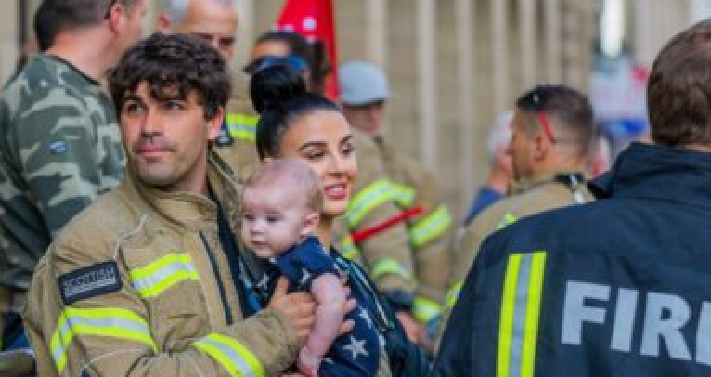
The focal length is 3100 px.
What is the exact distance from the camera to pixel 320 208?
704cm

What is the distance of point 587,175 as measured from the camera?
11.2 m

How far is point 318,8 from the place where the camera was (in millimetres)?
12156

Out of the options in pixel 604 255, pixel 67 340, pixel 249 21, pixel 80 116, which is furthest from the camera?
pixel 249 21

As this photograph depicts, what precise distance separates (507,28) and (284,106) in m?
33.5

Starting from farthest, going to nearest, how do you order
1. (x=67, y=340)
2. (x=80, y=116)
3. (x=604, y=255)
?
1. (x=80, y=116)
2. (x=67, y=340)
3. (x=604, y=255)

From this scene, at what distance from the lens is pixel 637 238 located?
5289mm

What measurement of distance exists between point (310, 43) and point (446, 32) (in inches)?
947

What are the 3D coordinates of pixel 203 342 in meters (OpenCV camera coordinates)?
(-0.31, 0.31, 6.31)

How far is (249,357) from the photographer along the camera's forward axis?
248 inches

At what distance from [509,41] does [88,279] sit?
35668 millimetres

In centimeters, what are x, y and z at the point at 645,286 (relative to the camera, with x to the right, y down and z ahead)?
(49, 17, 524)

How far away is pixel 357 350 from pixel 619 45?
6563 cm

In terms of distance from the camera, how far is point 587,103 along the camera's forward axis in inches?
413

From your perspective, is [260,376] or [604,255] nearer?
[604,255]

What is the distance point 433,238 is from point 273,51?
6.40ft

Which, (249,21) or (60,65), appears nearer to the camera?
(60,65)

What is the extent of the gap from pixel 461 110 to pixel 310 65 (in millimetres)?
25193

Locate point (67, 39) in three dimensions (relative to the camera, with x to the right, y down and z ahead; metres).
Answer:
(-0.81, -0.42, 8.68)

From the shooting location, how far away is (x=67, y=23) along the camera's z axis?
28.5ft

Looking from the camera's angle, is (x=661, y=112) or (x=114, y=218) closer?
(x=661, y=112)

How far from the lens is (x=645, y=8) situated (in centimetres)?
7973

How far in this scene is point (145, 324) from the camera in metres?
6.33
